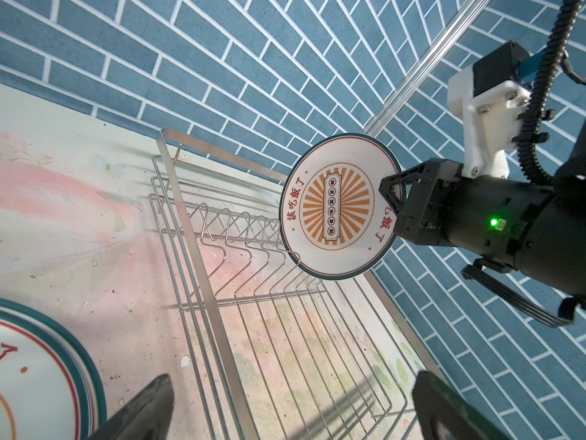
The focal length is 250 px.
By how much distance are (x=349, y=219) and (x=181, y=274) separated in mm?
229

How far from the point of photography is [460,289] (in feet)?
1.988

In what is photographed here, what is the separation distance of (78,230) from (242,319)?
21.1 cm

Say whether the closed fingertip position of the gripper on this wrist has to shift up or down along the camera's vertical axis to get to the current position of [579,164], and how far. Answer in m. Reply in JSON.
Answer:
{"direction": "up", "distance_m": 0.085}

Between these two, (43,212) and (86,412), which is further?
(43,212)

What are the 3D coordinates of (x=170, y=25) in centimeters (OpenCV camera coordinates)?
(-19.4, -28.7, 41.6)

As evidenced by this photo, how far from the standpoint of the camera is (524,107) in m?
0.188

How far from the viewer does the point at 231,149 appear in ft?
2.060

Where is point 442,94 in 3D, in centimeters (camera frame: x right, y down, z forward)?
(40.9, -31.6, 69.9)

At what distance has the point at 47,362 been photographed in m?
0.165

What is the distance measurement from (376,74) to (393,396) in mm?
702

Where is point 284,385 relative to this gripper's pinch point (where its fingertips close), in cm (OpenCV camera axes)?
(-1.0, 13.6, 20.5)

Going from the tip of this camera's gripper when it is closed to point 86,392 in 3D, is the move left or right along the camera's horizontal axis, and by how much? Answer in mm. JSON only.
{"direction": "left", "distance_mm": 145}

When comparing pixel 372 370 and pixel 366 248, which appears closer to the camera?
pixel 366 248

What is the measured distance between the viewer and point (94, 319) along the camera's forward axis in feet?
0.729

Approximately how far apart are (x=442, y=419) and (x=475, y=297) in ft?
2.171

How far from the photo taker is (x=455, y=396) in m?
0.072

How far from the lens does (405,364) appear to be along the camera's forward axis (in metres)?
0.511

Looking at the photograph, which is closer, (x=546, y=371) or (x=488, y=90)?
(x=488, y=90)

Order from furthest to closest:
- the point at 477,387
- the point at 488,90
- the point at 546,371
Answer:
the point at 477,387 > the point at 546,371 > the point at 488,90

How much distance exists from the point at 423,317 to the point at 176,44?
786 millimetres

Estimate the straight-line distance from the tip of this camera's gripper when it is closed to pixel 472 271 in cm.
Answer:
17.8

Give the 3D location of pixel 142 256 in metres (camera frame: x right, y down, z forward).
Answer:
(-0.184, 0.042, 0.298)

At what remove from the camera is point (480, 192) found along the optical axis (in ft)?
0.604

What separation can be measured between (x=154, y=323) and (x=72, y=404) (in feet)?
0.317

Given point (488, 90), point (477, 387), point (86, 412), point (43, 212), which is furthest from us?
point (477, 387)

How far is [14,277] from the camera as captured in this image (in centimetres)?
20.9
